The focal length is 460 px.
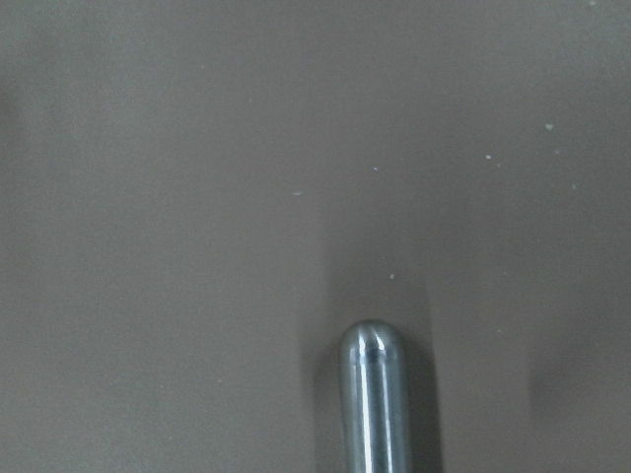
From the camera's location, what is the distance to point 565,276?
17.1cm

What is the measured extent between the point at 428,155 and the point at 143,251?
0.396 feet

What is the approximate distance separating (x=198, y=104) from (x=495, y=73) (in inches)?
4.65

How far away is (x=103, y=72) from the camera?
192 millimetres

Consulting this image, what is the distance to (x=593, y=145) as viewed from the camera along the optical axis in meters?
0.172

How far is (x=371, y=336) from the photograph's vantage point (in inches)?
6.46

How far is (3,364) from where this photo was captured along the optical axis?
0.629 ft

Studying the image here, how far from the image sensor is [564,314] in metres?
0.171

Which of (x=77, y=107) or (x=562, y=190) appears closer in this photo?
(x=562, y=190)

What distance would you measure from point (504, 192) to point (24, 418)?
0.704 ft

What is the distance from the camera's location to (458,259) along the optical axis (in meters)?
0.175

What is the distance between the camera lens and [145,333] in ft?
0.611

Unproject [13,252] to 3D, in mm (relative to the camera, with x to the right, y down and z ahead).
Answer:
(-128, 6, 193)

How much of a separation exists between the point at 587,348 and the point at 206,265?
0.487 feet

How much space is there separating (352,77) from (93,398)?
167mm

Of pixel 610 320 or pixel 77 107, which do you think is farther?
pixel 77 107

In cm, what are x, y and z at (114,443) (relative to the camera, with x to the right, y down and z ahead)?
(-8.2, 8.3, 18.6)

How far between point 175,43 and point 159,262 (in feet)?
0.298

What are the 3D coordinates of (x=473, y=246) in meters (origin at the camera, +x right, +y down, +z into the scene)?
(0.060, 0.003, 0.175)

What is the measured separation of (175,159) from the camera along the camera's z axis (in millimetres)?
188
